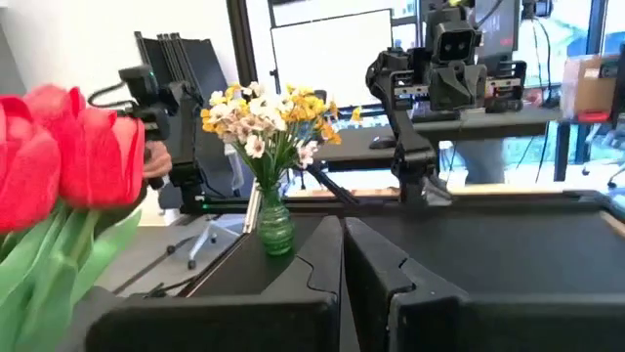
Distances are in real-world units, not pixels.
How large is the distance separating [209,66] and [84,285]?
12.269 feet

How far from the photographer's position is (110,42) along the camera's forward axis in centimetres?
305.1

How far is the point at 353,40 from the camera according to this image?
3.348 m

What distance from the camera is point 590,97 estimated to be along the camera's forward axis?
77.50 inches

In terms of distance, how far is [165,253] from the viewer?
105.22 inches

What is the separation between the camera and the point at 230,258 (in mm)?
631

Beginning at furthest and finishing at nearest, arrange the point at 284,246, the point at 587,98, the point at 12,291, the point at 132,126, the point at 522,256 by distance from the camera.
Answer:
1. the point at 587,98
2. the point at 284,246
3. the point at 522,256
4. the point at 132,126
5. the point at 12,291

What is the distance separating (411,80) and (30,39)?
3961mm

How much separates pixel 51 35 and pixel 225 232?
250.0 cm

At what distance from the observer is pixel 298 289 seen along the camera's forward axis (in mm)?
61

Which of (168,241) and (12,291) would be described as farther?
(168,241)

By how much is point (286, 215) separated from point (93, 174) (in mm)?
503

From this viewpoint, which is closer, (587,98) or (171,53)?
(587,98)

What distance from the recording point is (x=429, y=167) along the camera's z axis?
2.356 feet

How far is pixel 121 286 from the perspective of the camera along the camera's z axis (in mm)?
2247

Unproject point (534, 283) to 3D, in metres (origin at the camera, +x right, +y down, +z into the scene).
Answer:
(0.311, 0.154, 0.454)

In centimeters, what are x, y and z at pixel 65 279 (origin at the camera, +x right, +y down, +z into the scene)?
(-9.6, 3.9, 11.9)

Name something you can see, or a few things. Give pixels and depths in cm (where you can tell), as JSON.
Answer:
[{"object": "tulips", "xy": [68, 157], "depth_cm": 12.4}, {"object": "green glass vase", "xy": [274, 227]}]
